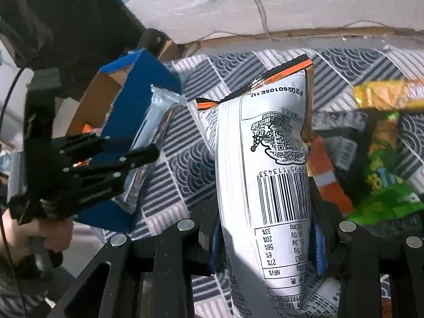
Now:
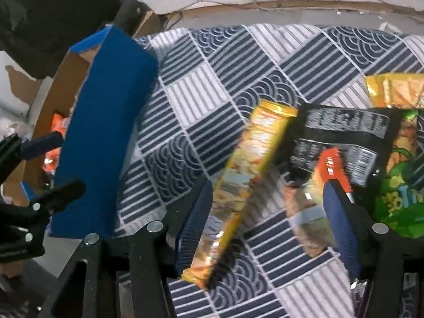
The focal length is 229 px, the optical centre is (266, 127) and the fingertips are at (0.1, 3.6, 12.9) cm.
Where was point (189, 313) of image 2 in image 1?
[196, 295]
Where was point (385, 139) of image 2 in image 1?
[365, 132]
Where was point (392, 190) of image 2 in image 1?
[372, 172]
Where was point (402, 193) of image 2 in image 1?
[381, 174]
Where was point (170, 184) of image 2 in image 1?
[189, 182]
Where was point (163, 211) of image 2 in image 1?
[184, 206]
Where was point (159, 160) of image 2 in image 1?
[181, 162]
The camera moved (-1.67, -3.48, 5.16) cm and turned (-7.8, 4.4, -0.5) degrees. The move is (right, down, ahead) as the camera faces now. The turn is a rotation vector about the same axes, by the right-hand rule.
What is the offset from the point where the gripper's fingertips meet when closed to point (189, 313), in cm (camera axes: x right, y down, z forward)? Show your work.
In image 1: (196, 295)
Lens distortion: too large to triangulate
Estimated depth ≈ 18.6 cm
Right of the camera ≈ -8.9 cm
Down from the camera ≈ 21.4 cm
From the fingertips = (right, down, depth) − fingertips = (-8.9, 21.4, 18.6) − (0.1, 3.6, 12.9) = (-9.0, 17.8, 5.7) cm
Between the fingers? no
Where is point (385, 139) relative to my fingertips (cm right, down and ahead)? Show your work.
In image 1: (365, 132)
Lens distortion: too large to triangulate
Estimated depth ≈ 17.4 cm
Right of the camera ≈ 10.0 cm
Down from the camera ≈ 1.1 cm
From the fingertips = (right, down, depth) − fingertips = (10.0, 1.1, 17.4) − (0.1, 3.6, 12.9) = (9.9, -2.5, 4.5) cm
Between the fingers? no
